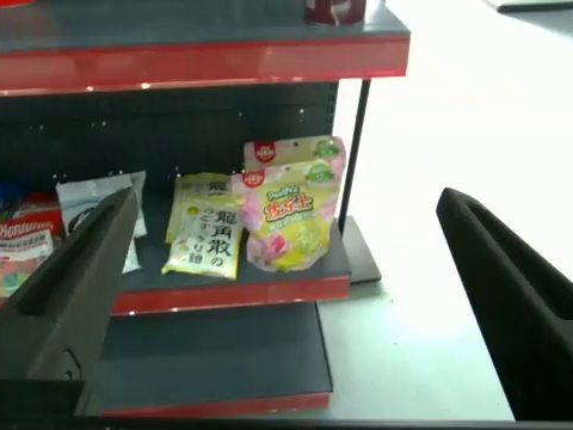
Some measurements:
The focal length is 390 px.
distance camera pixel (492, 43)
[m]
About 2.390 m.
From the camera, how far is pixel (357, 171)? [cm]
Roughly 163.5 cm from the viewpoint.
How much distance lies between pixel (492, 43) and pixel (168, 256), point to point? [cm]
My estimate is 245.7 cm.
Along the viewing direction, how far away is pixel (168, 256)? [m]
It's 0.696 m away.
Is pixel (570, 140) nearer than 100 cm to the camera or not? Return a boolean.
False
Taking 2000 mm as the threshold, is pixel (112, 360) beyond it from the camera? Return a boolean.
False
